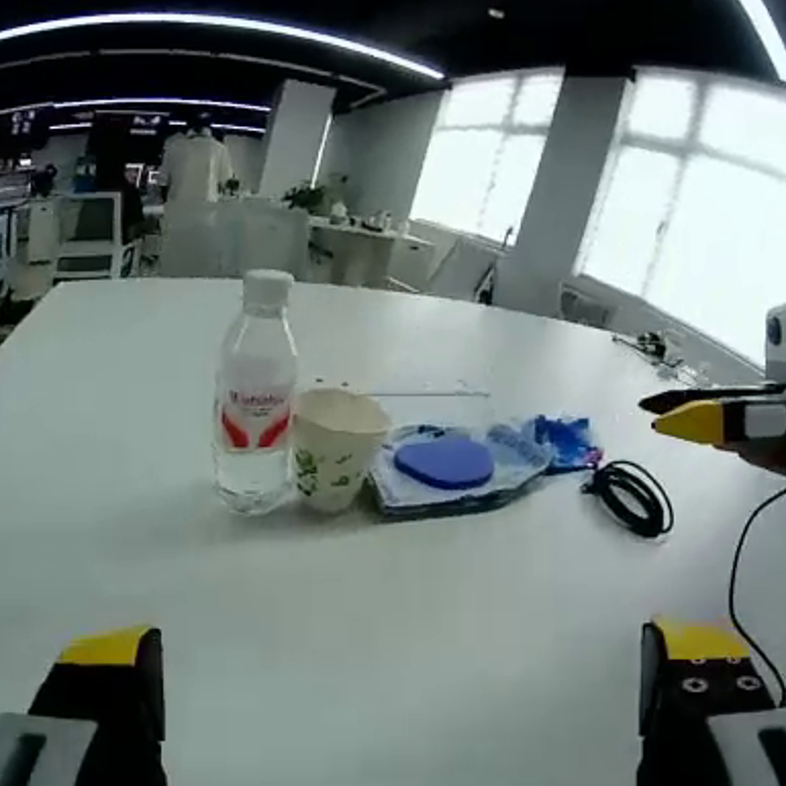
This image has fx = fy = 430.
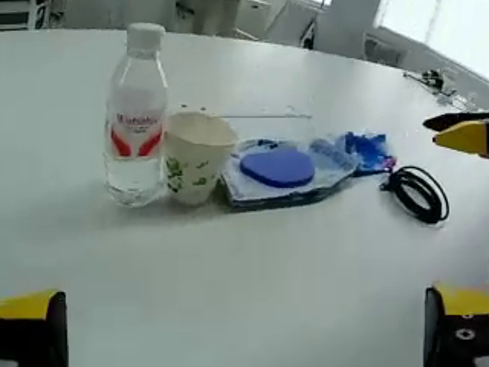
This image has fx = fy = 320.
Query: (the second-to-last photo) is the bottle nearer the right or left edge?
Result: left
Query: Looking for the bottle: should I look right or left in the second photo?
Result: left
